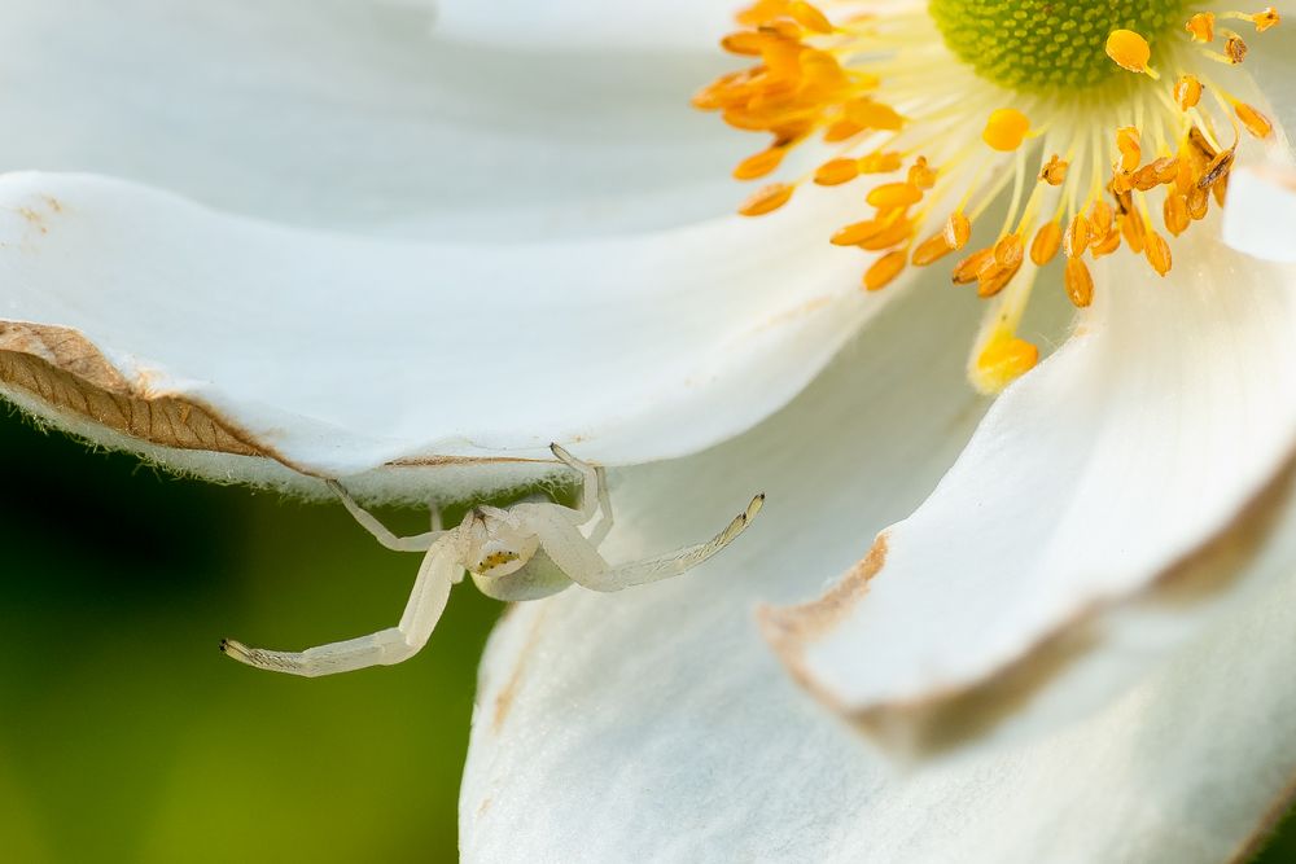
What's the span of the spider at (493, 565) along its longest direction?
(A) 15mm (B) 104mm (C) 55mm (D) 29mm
A
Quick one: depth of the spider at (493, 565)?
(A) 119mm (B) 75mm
B
